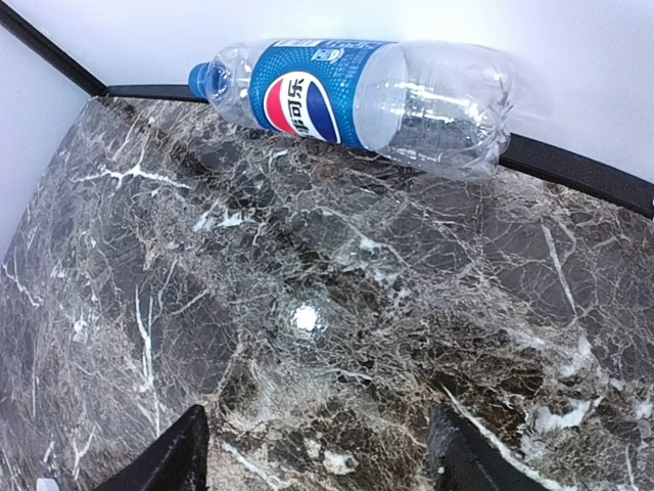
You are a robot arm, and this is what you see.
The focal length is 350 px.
<question>If the white barcode and the Pepsi bottle seen at (x=425, y=104) swapped places, would the white barcode end up farther left in the picture?</question>
<answer>no</answer>
<question>If I want to set a napkin beside the Pepsi bottle seen at (x=425, y=104) on the side facing the white barcode, which side of the Pepsi bottle seen at (x=425, y=104) is that in the image, right or left?</question>
<answer>left</answer>
<question>Taking leftward in the camera view as positive, is the sideways position of the blue cap seen at (x=198, y=74) minus that of the gripper positive or negative?</question>
<answer>positive</answer>
